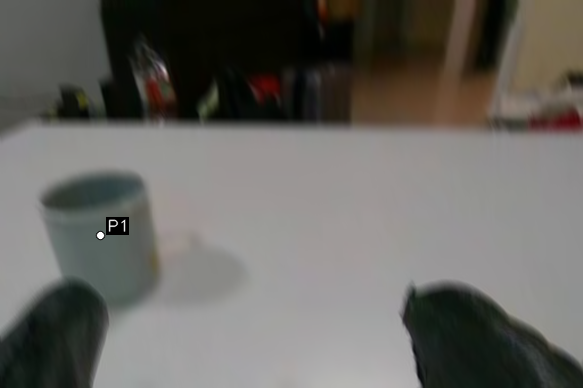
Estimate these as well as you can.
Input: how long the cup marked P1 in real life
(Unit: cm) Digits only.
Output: 10.8
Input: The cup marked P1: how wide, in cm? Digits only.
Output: 7.6
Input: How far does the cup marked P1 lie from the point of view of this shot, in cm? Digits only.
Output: 31.9
